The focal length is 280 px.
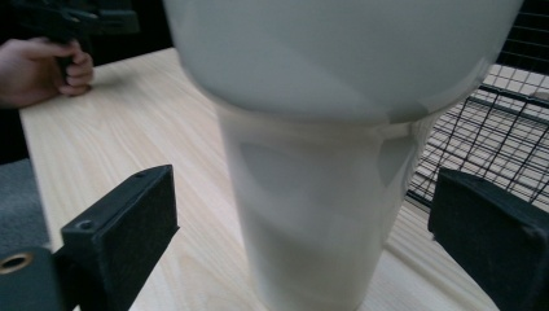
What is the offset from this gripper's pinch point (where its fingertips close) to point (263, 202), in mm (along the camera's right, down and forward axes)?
(-13, 11, -11)

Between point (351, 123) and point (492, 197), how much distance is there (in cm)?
4.1

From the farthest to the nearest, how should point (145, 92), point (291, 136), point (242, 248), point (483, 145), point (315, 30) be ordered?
point (145, 92), point (483, 145), point (242, 248), point (291, 136), point (315, 30)

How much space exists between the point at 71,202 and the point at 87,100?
8.37 inches

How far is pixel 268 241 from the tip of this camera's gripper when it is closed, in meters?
0.032

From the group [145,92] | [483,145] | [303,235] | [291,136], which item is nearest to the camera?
[291,136]

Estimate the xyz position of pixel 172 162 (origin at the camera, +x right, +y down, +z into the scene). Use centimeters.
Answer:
(-10.1, 0.7, 28.0)

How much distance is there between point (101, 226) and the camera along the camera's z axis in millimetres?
60

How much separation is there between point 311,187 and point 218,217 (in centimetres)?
15.3

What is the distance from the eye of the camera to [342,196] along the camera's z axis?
0.090m

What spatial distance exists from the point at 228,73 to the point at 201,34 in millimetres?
11

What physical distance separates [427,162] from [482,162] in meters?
0.049

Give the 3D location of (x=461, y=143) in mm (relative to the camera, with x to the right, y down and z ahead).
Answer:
(190, -12, 283)

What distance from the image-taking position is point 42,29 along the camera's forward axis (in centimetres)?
32.8

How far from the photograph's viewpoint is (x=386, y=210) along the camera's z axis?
10.9 cm

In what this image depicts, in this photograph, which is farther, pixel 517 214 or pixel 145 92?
pixel 145 92

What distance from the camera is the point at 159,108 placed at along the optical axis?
36.7cm

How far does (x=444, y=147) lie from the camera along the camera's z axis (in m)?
0.280

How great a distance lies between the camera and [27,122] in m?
0.352

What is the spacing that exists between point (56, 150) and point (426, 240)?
0.366 meters

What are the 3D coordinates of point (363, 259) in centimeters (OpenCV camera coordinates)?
(4.0, 4.6, 12.5)

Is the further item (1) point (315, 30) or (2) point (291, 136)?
(2) point (291, 136)

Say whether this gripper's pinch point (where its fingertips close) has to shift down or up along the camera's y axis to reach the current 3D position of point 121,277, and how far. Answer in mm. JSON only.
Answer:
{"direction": "down", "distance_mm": 22}

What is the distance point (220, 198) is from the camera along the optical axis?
239 millimetres

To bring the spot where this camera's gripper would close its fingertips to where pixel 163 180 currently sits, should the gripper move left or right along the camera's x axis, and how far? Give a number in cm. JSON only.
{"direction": "left", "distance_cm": 4.1}

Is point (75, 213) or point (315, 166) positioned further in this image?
point (75, 213)

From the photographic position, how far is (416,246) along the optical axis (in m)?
0.197
